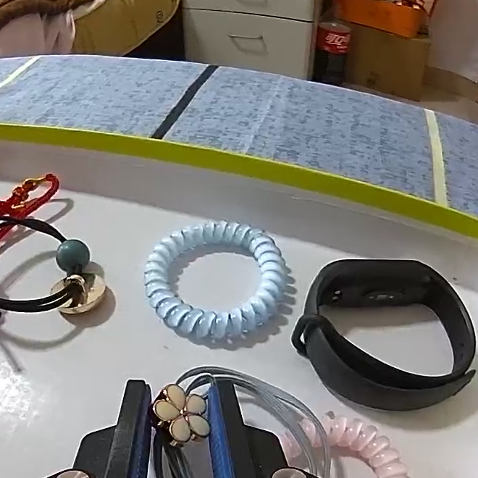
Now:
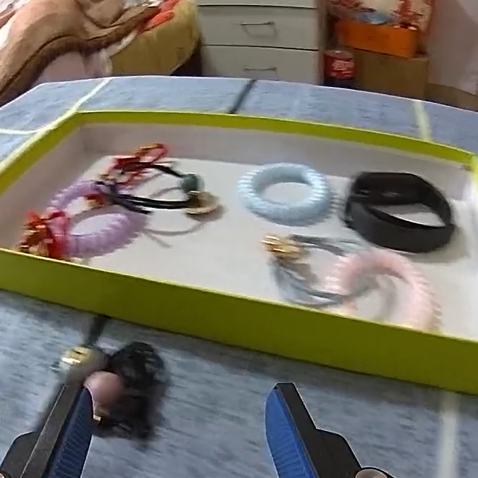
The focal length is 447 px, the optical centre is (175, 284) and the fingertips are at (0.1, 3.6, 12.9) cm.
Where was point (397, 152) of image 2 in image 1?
[400, 219]
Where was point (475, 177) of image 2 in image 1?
out of view
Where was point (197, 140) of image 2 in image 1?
[106, 171]
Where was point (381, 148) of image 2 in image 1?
[376, 211]
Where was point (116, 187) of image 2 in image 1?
out of view
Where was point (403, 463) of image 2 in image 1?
out of view
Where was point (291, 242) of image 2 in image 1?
[195, 400]
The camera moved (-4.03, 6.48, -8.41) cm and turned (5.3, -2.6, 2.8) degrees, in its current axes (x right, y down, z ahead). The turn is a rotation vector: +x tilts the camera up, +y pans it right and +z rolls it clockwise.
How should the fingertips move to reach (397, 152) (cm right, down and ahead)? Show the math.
Same point in image 1: (400, 219)
Lens distortion: too large to triangulate
Depth ≈ 23.6 cm
Right of the camera ≈ 13.3 cm
Down from the camera ≈ -7.9 cm
Offset = (right, down, depth) − fingertips = (13.3, -7.9, 23.6) − (0.1, 3.6, 12.9) = (13.2, -11.5, 10.7) cm
Between the fingers? no
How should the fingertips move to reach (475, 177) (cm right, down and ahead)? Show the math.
Same point in image 1: out of view, so can't triangulate
Depth ≈ 21.3 cm
Right of the camera ≈ 17.5 cm
Down from the camera ≈ -6.3 cm
Offset = (right, down, depth) − fingertips = (17.5, -6.3, 21.3) − (0.1, 3.6, 12.9) = (17.4, -9.9, 8.4) cm
Between the fingers? no
